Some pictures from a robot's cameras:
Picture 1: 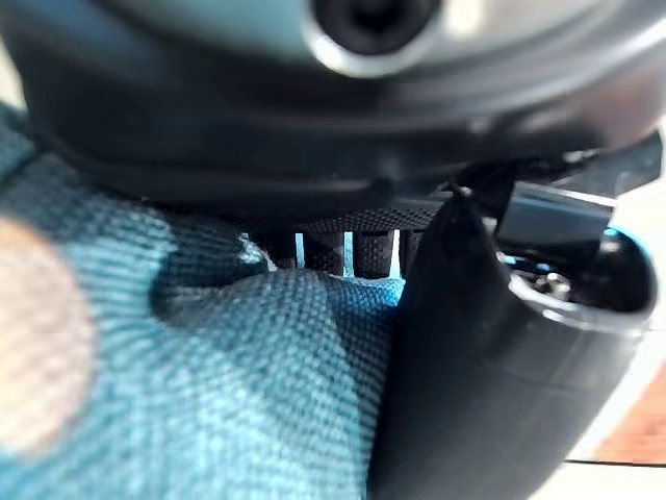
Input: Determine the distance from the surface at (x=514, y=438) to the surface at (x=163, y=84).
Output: Straight line: 8.7 centimeters.
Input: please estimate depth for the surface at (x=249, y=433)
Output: I'd estimate 5.8 centimeters.
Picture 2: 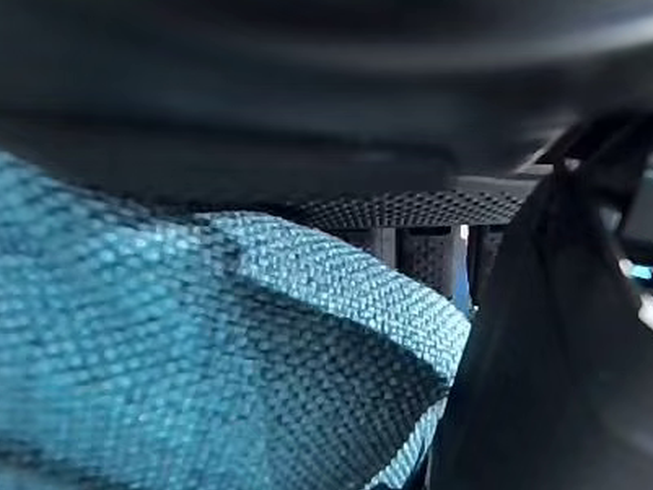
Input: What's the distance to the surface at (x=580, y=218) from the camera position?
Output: Maybe 5.7 centimeters.
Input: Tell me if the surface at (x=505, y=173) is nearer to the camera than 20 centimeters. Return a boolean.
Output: True
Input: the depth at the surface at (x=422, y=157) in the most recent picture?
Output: I'd say 6.2 centimeters.
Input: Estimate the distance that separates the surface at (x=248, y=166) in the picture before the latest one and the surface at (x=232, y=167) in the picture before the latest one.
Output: The distance is about 0.3 centimeters.
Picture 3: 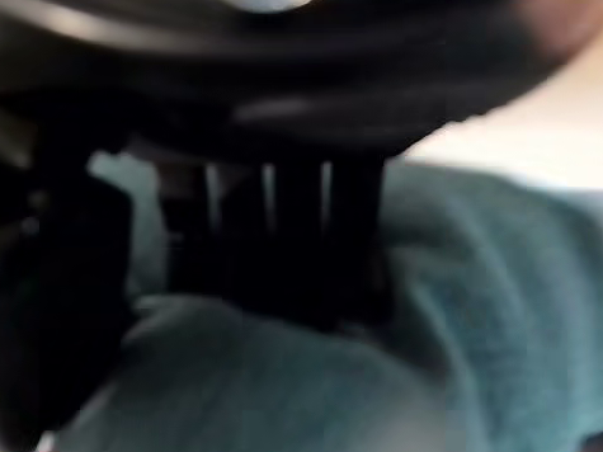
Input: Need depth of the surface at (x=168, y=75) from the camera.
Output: It's about 5.0 centimeters away.
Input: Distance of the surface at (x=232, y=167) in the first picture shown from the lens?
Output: I'd say 6.0 centimeters.
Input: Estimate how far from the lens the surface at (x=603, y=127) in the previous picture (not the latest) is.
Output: Maybe 5.5 centimeters.
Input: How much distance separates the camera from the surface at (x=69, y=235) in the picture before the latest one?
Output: 7.1 centimeters or so.
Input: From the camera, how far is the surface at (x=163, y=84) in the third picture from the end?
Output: Roughly 4.7 centimeters.
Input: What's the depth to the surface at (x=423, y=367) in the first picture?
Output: The surface at (x=423, y=367) in the first picture sits about 6.6 centimeters away.
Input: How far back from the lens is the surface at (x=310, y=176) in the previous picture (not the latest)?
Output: Its depth is about 6.8 centimeters.
